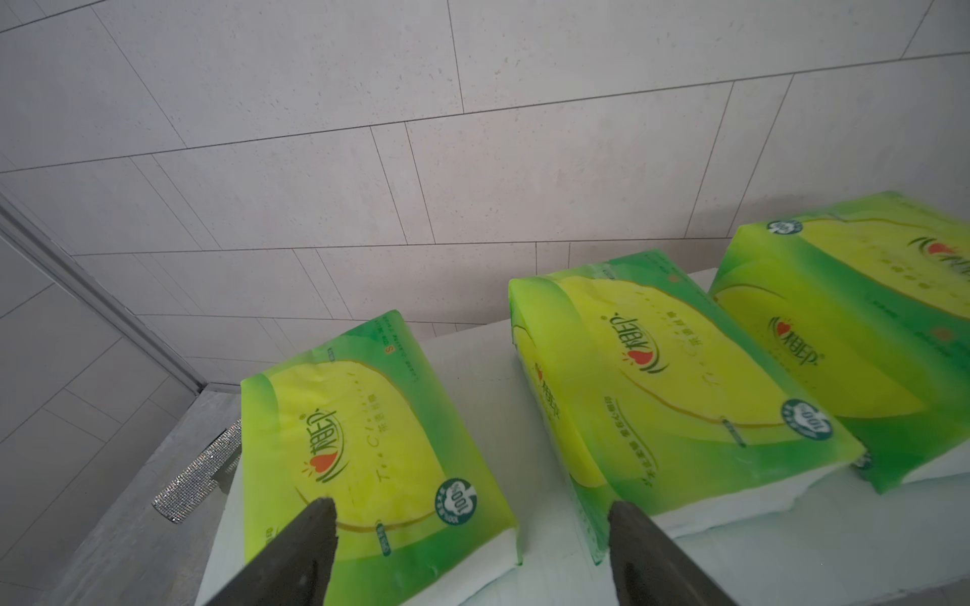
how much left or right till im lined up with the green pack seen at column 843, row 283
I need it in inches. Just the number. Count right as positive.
7
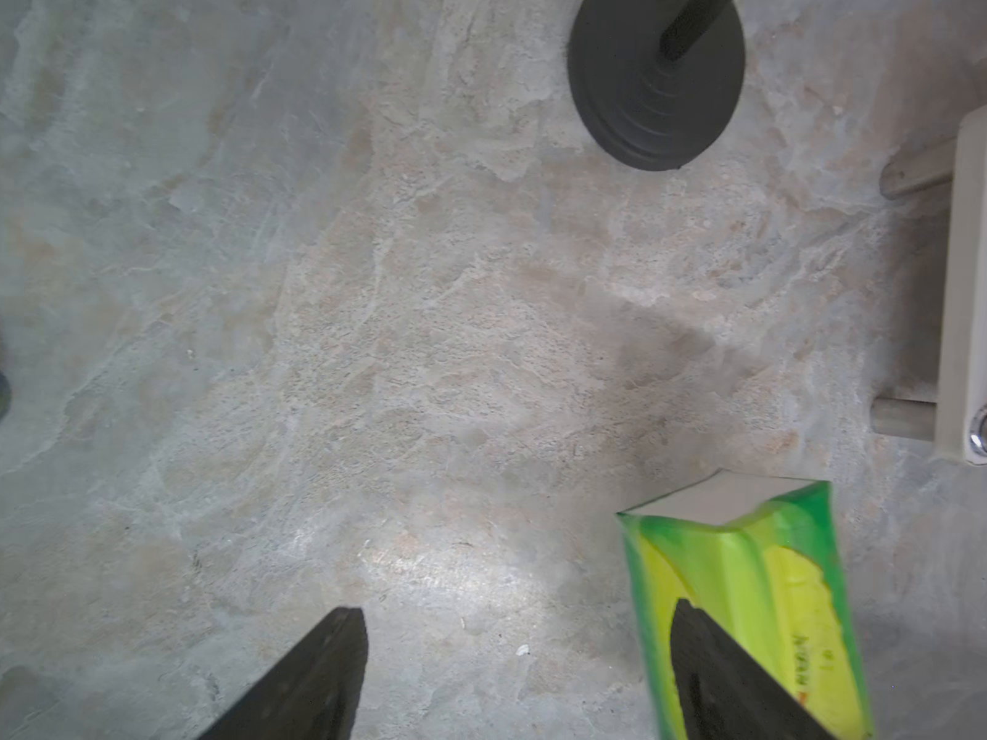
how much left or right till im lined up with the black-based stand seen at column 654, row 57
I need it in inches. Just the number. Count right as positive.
3
